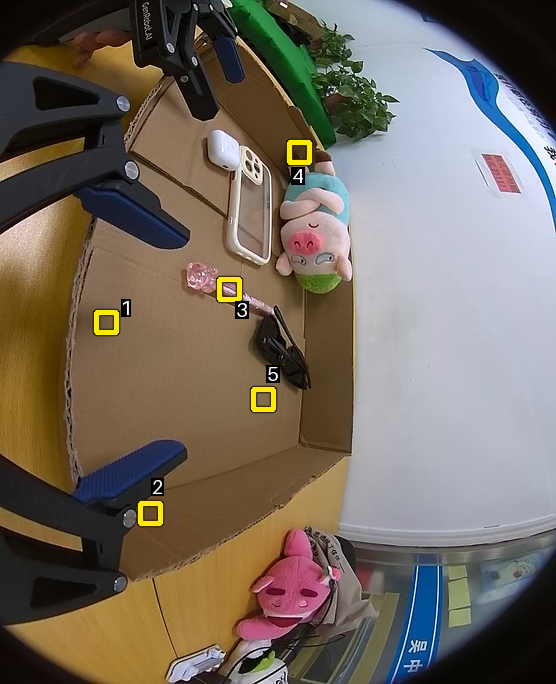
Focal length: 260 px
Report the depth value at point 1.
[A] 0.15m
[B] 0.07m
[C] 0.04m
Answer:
[A]
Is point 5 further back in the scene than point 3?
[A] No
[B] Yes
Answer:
[B]
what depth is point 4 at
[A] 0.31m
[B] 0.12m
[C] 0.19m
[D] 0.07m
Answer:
[A]
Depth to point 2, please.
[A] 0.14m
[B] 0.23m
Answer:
[A]
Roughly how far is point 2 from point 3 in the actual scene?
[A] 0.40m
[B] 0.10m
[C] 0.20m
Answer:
[C]
